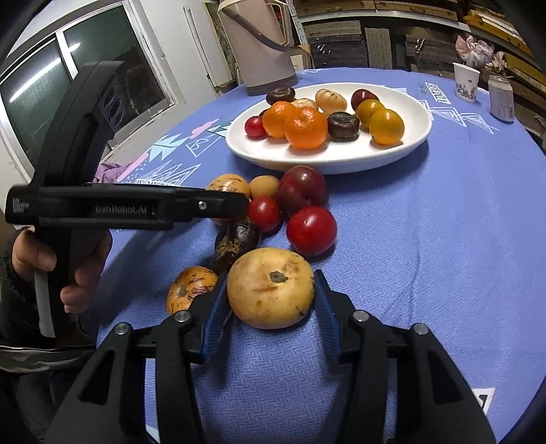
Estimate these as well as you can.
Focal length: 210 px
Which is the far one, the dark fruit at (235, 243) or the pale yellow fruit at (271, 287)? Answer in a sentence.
The dark fruit is the farther one.
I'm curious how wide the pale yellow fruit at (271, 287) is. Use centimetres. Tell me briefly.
4.5 cm wide.
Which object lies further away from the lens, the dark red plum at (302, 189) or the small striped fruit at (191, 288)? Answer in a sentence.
That's the dark red plum.
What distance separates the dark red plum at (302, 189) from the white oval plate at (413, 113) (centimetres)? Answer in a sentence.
I get 20.2 cm.
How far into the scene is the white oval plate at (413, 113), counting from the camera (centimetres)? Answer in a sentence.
I'd estimate 19.0 cm.
